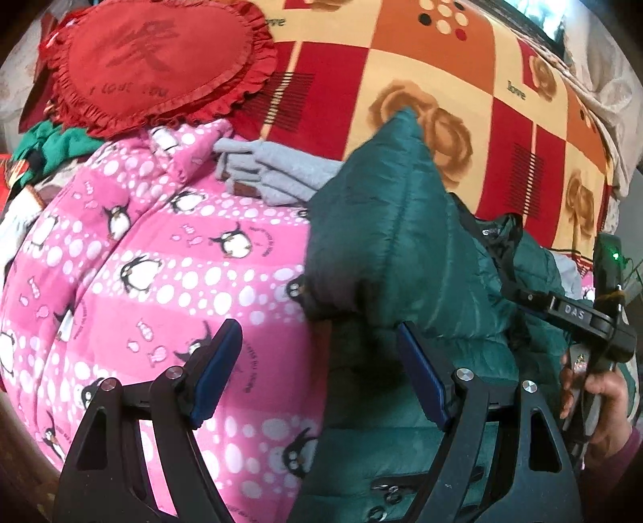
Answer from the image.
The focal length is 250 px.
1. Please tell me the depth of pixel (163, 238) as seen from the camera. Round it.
Roughly 10in
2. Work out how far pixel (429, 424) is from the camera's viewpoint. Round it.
Roughly 6in
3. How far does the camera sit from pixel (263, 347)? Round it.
Roughly 7in
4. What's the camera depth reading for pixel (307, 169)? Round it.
Roughly 12in
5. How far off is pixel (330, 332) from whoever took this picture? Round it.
Roughly 8in
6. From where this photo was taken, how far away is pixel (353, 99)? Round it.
Roughly 14in
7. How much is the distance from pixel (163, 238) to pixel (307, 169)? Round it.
Roughly 8in
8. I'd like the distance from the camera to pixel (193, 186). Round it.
Roughly 13in
